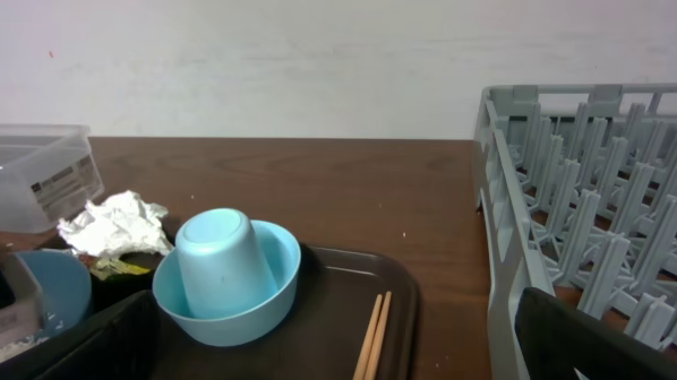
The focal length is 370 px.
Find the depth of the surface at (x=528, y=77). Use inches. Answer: ~21.0 in
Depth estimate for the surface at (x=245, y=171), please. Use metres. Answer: ~0.558 m
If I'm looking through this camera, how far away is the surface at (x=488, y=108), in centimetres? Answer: ~42.8 cm
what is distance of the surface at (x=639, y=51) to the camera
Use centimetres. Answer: ~49.2 cm
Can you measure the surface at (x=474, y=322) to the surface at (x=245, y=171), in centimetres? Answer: ~38.7 cm
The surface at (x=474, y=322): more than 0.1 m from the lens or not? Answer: yep
